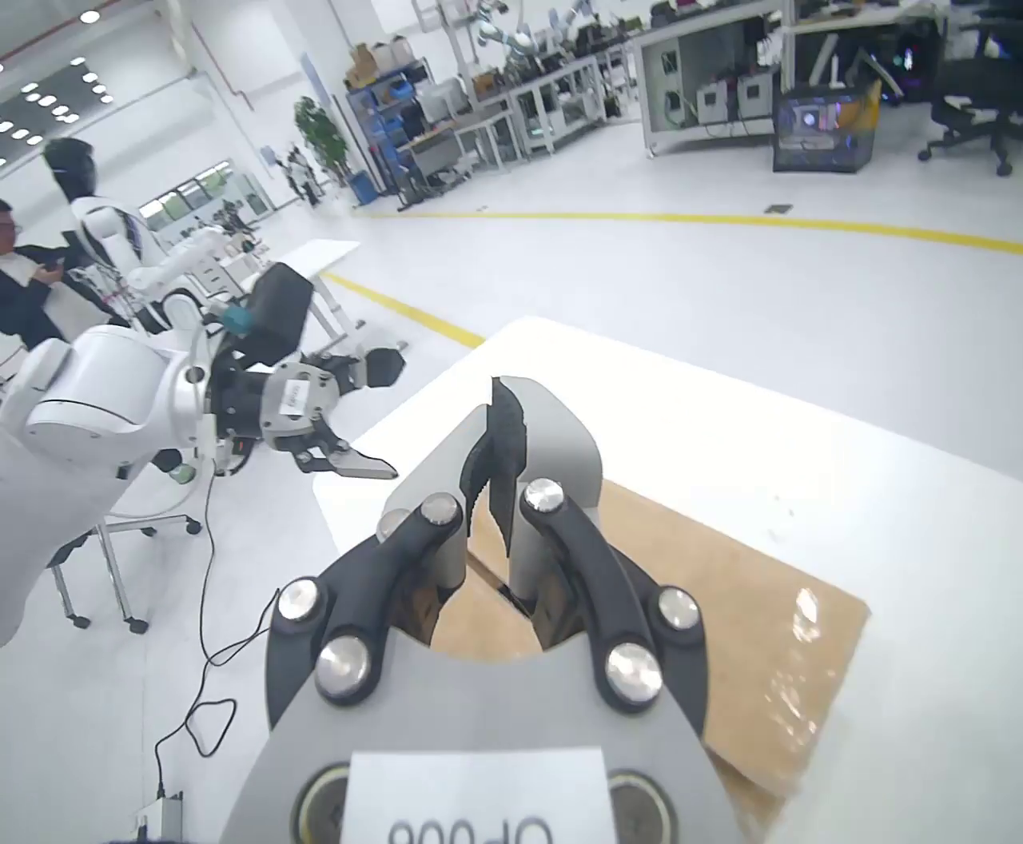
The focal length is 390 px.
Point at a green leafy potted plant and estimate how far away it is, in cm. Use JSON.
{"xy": [319, 141], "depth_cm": 538.6}
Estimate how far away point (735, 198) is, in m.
2.16
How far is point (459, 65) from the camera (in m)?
4.66
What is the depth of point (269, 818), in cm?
4.2
